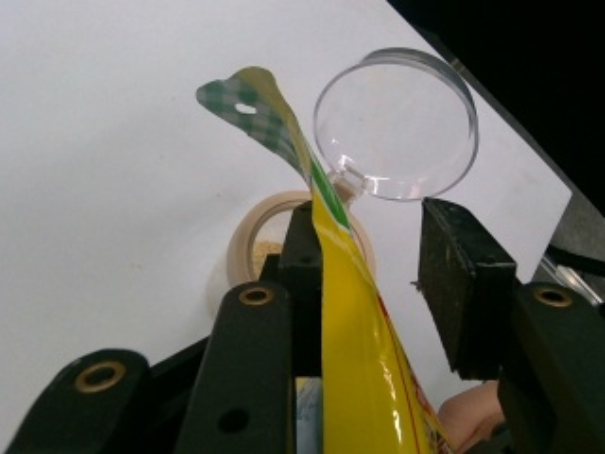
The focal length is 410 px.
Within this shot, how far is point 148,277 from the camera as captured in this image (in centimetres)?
27.5

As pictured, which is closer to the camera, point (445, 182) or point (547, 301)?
point (547, 301)

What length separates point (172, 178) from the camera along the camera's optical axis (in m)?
0.303

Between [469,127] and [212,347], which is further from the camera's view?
[469,127]

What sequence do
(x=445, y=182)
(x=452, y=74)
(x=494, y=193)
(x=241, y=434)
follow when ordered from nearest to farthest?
(x=241, y=434)
(x=452, y=74)
(x=445, y=182)
(x=494, y=193)

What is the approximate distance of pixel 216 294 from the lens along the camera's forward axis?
11.27 inches

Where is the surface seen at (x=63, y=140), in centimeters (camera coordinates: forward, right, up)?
(28.8, -15.9, 5.8)

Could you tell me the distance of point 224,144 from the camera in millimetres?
327

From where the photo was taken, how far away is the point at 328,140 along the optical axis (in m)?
0.209

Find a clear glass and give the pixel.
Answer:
(396, 123)

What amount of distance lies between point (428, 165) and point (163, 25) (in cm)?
26.6

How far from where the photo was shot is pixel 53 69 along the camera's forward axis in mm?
303

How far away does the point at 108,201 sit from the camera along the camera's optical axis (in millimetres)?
284

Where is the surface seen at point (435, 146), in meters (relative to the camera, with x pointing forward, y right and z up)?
(0.191, 0.064, 0.038)

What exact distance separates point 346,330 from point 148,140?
27.4 centimetres

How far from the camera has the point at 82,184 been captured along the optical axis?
0.282 meters

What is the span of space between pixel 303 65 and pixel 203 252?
0.663ft

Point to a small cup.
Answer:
(258, 248)

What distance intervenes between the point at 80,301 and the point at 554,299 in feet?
0.857
